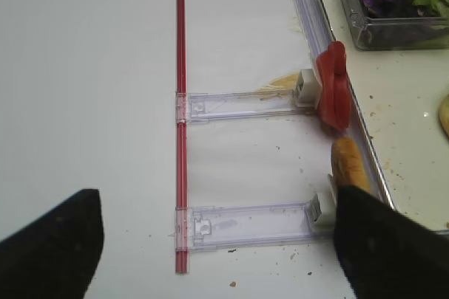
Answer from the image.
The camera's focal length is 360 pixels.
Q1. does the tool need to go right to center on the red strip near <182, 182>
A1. no

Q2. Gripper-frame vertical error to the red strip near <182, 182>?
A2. down 4.2 inches

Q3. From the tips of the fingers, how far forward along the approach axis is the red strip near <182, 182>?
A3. 8.1 inches

